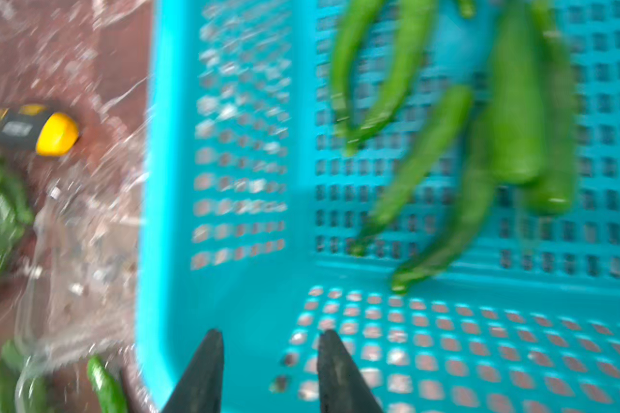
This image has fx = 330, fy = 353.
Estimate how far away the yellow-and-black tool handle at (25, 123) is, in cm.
27.3
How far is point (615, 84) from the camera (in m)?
0.164
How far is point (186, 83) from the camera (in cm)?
13.7
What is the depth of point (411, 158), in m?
0.171
